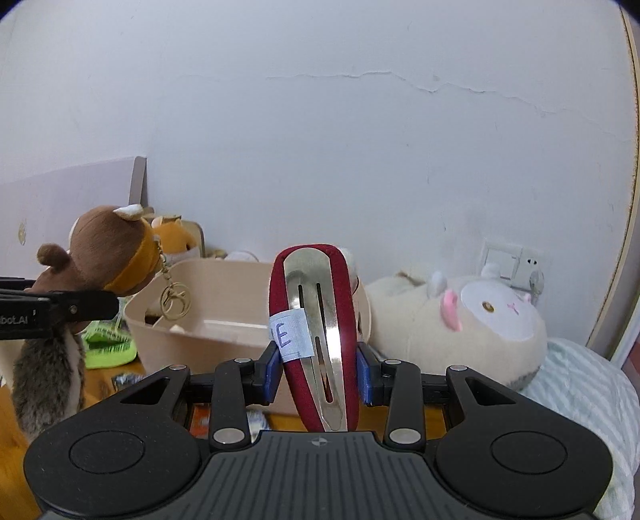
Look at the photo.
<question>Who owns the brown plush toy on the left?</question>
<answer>I can't tell from the photo who owns it.</answer>
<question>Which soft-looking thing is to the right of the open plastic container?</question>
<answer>A white plush toy with a sleepy-looking face is to the right of the container.</answer>
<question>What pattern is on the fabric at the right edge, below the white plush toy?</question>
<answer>Striped</answer>
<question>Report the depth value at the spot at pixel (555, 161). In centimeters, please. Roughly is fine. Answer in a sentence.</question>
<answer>Its depth is about 42 centimeters.</answer>
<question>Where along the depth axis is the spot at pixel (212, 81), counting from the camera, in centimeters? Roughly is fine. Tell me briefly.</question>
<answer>About 52 centimeters.</answer>
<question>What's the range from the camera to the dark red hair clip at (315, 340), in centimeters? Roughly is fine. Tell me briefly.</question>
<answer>About 13 centimeters from the camera.</answer>
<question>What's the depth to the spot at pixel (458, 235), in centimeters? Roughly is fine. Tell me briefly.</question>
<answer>About 53 centimeters from the camera.</answer>
